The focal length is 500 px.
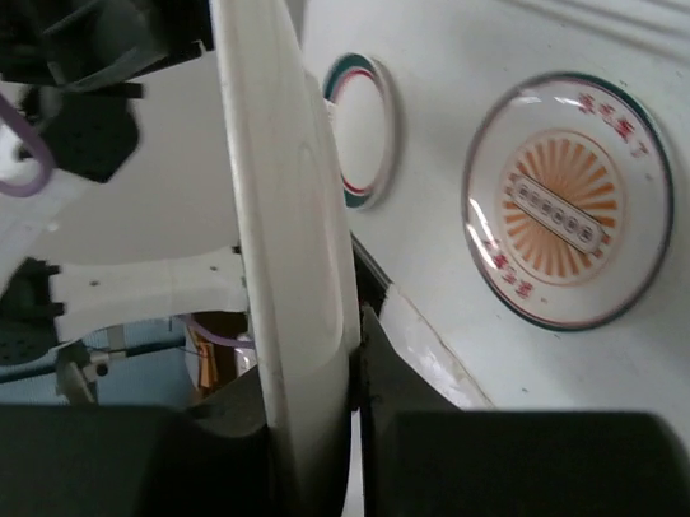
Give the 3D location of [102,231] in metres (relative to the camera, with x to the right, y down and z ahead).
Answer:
(-0.394, -0.045, 0.822)

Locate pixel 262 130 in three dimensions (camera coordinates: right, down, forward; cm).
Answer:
(-1.2, -1.9, 7.5)

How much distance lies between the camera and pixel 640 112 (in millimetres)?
284

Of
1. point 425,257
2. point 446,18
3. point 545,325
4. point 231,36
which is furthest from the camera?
point 425,257

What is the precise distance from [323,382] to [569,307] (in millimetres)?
309

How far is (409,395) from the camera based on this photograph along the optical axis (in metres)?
0.08

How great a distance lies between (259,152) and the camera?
0.243 ft

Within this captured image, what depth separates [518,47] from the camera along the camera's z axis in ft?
1.22

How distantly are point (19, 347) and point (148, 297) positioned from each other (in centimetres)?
11.9

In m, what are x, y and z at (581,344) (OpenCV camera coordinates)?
(0.173, 0.063, 0.357)

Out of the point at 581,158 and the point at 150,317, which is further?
the point at 150,317

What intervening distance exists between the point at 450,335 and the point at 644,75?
0.29m

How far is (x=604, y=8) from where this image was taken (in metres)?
0.31

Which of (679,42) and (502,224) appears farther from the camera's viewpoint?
(502,224)

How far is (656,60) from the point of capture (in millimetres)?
284

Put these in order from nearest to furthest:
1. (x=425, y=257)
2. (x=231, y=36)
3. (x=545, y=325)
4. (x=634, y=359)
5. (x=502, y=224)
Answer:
(x=231, y=36)
(x=634, y=359)
(x=545, y=325)
(x=502, y=224)
(x=425, y=257)

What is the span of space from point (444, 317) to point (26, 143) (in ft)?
1.24

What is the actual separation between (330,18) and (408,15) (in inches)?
6.96

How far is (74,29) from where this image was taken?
203 mm

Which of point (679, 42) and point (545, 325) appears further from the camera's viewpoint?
point (545, 325)

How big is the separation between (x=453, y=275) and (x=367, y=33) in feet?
0.96

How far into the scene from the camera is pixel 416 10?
477 millimetres

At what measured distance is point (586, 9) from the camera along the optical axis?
12.58 inches
